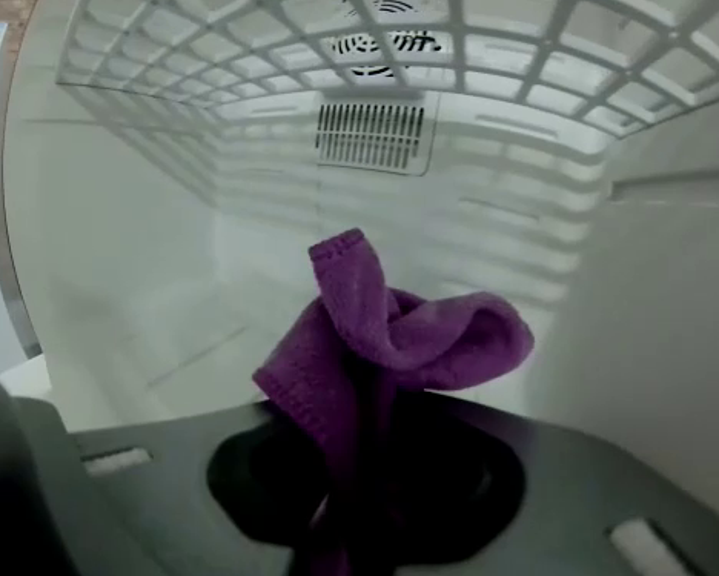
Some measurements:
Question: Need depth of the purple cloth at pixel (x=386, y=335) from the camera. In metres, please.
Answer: Approximately 0.077 metres.

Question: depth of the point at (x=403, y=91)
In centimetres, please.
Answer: Approximately 13.2 centimetres.

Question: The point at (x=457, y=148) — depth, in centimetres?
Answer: Estimated at 13.3 centimetres.

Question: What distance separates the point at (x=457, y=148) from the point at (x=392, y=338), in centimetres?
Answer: It comes to 13.5 centimetres.

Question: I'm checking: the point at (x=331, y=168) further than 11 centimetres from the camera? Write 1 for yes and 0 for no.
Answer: 1

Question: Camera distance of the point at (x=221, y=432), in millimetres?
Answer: Looks like 57 millimetres.

